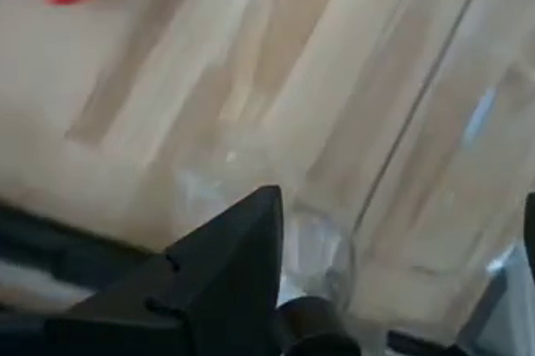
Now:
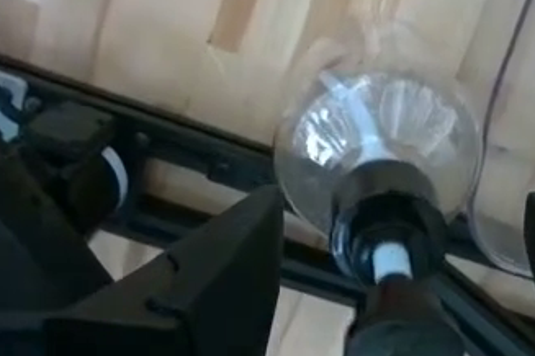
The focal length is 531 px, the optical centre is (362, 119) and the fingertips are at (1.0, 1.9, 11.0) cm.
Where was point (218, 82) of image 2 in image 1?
[71, 176]
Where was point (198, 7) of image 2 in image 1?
[60, 101]
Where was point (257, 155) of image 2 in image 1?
[115, 252]
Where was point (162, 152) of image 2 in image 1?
out of view
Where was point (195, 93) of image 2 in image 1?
[41, 187]
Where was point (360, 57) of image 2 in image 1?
[223, 160]
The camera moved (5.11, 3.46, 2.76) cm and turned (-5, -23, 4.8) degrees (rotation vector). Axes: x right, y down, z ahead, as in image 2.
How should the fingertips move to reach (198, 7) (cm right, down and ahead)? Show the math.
In image 1: (60, 101)
Lens distortion: small
Without the rotation = (60, 101) rotated by (5, 23, -4.8) degrees = (297, 73)
Shift in x = 297 − 198 = 99 px
Pixels from centre = 297 − 362 = -65 px
Depth = (focal length × move right − pixels from centre × move ahead) ÷ shift = (531 × 5.11 − (-65) × 2.76) ÷ 99 = (2713.41 − (-179.4)) ÷ 99 = 2892.81 ÷ 99 = 29.2 cm
Right of the camera = (x − centre x) × depth ÷ focal length = (198 − 362) × 29.2 ÷ 531 = -9.0 cm
Down from the camera = (y − centre y) × depth ÷ focal length = (7 − 119) × 29.2 ÷ 531 = -6.2 cm
From the fingertips = (right, down, depth) − fingertips = (-9.0, -6.2, 29.2) − (1.0, 1.9, 11.0) = (-10.0, -8.1, 18.2) cm
Between the fingers? no
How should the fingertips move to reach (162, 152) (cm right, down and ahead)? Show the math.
In image 1: out of view, so can't triangulate
Depth by eye ≈ 30.1 cm
Right of the camera = (x − centre x) × depth ÷ focal length = (162 − 362) × 30.1 ÷ 531 = -11.3 cm
Down from the camera = (y − centre y) × depth ÷ focal length = (152 − 119) × 30.1 ÷ 531 = 1.9 cm
From the fingertips = (right, down, depth) − fingertips = (-11.3, 1.9, 30.1) − (1.0, 1.9, 11.0) = (-12.3, 0.0, 19.1) cm
Between the fingers? no
